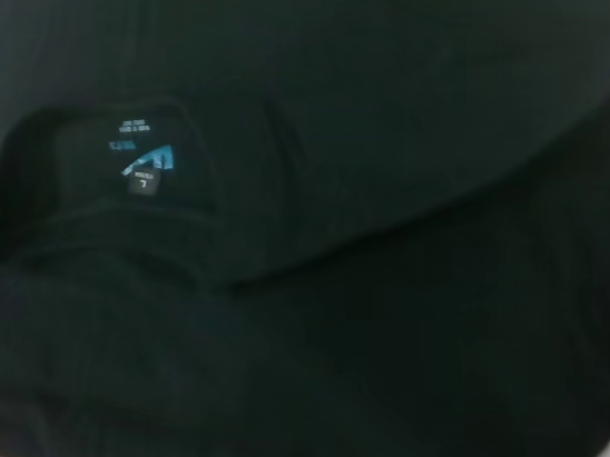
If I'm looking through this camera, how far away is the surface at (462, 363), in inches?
9.0 inches

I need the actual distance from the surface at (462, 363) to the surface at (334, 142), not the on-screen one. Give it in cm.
11.0 centimetres

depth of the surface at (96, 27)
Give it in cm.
39.8 centimetres

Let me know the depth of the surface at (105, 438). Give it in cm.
29.4 centimetres

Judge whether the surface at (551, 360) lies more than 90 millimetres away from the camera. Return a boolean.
True

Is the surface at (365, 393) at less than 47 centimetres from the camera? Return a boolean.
True

